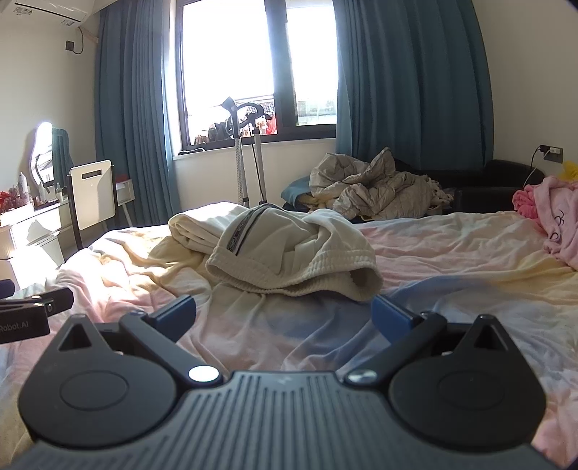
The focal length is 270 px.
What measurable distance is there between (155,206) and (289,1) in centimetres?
189.0

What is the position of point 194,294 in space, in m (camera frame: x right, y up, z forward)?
(-0.153, -0.105, 0.436)

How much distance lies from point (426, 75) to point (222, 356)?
1931mm

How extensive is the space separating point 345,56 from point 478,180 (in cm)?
126.0

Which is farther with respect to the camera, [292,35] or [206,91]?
[206,91]

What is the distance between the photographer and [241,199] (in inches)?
64.19

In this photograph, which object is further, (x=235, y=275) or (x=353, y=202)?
(x=353, y=202)

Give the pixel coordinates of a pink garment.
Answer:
(557, 216)

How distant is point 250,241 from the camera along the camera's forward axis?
0.48 metres

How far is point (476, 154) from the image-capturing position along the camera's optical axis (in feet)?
5.07

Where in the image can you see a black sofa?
[498, 183]

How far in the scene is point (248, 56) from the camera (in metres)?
1.70

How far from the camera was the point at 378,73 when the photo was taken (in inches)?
56.89

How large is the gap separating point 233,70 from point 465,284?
2.02m

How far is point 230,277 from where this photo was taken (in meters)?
0.46

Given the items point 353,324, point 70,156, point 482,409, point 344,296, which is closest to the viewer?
point 482,409

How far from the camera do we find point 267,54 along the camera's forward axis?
1.68 metres

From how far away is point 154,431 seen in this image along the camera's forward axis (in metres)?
0.04

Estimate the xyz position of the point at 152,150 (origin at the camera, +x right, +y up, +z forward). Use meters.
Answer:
(-0.931, 0.584, 1.704)
